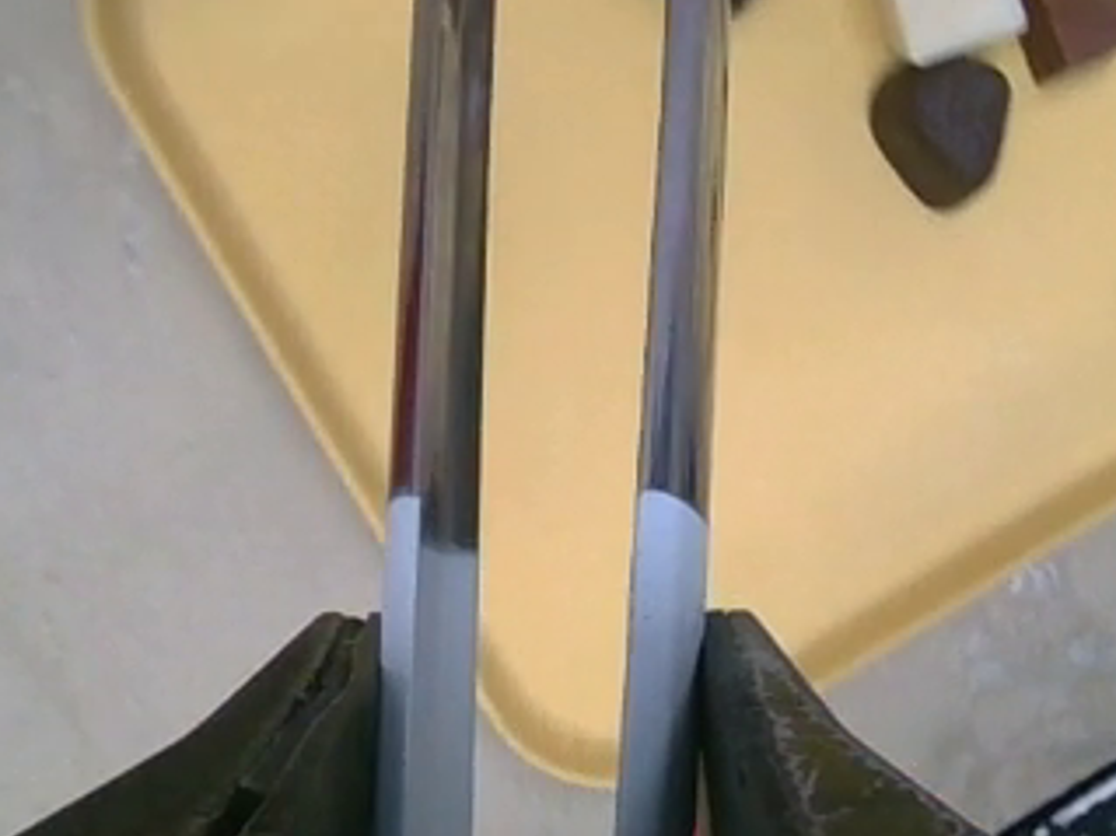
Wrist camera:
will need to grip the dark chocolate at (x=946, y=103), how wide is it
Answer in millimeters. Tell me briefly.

The dark chocolate at (x=946, y=103) is approximately 27 mm in width.

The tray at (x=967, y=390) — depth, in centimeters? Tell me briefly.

The camera is separated from the tray at (x=967, y=390) by 34.7 cm.

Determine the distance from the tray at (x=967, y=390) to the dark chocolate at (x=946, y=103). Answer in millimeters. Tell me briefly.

distance from the tray at (x=967, y=390) to the dark chocolate at (x=946, y=103) is roughly 68 mm

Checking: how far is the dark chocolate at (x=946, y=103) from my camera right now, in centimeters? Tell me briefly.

The camera sees the dark chocolate at (x=946, y=103) at a depth of 31.7 cm.

